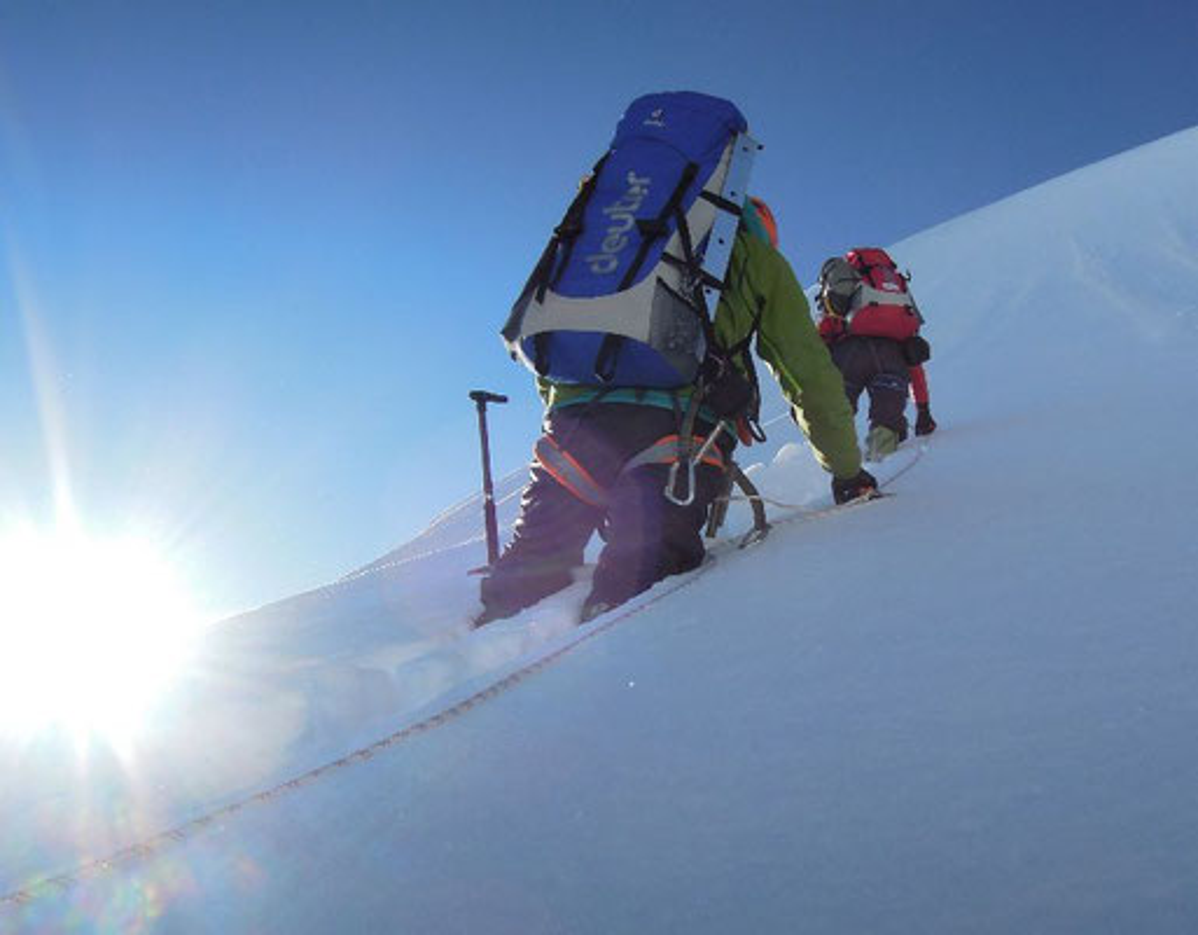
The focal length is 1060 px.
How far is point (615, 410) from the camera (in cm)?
256.1
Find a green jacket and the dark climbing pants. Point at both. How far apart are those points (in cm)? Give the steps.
Green jacket: pixel (776, 349), depth ≈ 263.6 cm
Dark climbing pants: pixel (620, 520), depth ≈ 248.1 cm
Gap across the image ≈ 57.1 cm
Depth gap = 263.6 − 248.1 = 15.5 cm
Total distance = √(gap across the image² + depth gap²) = √(57.1² + 15.5²) = 59.2 cm
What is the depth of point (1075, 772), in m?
1.34
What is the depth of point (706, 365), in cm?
252.7
